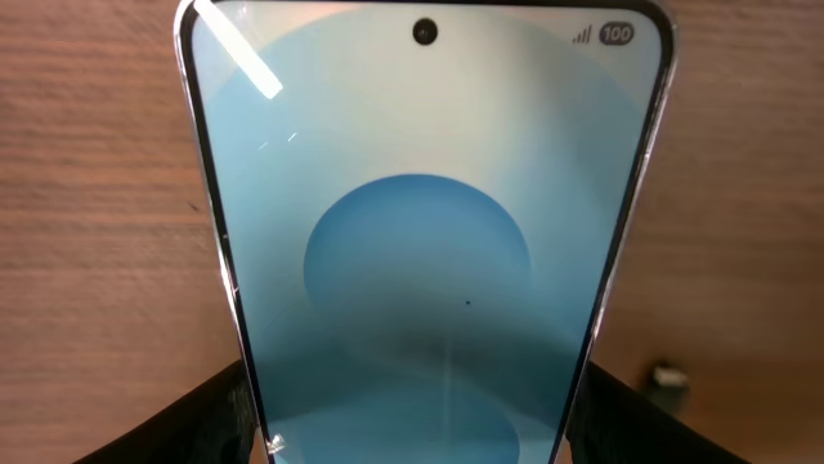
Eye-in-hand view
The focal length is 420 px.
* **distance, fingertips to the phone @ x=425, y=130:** 6 centimeters.
